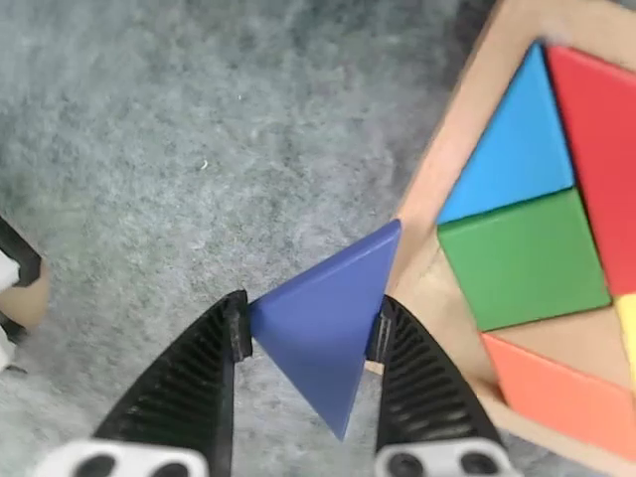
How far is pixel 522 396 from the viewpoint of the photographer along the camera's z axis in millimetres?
154

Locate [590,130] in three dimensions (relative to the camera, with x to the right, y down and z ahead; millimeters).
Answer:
(64, -23, 103)

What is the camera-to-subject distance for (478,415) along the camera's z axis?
85 millimetres

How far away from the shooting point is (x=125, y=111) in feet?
0.468

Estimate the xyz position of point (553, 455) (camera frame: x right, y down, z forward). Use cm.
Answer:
(10.0, 9.2, 18.7)

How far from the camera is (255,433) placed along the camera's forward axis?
21.7 cm

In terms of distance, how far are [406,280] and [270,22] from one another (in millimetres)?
85

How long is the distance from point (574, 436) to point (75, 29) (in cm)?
20.9

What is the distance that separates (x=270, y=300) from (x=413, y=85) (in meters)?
0.070

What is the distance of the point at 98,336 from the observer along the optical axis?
0.200 metres

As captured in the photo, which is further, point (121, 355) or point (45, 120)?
point (121, 355)

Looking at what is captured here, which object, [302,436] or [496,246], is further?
[302,436]

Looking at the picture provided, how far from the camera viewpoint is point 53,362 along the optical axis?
214 mm

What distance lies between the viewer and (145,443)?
77 mm

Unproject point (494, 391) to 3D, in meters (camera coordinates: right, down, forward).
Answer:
(0.064, 0.056, 0.160)

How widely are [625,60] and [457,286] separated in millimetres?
75

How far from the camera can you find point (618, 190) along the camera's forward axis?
0.110 meters

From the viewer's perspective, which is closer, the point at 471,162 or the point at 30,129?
the point at 471,162

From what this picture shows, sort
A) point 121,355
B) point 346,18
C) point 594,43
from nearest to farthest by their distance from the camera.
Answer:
point 594,43 → point 346,18 → point 121,355

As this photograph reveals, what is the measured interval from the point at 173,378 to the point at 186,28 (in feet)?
0.306

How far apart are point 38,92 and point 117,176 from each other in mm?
34

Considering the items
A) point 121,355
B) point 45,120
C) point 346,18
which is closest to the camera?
point 346,18

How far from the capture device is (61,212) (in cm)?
16.8
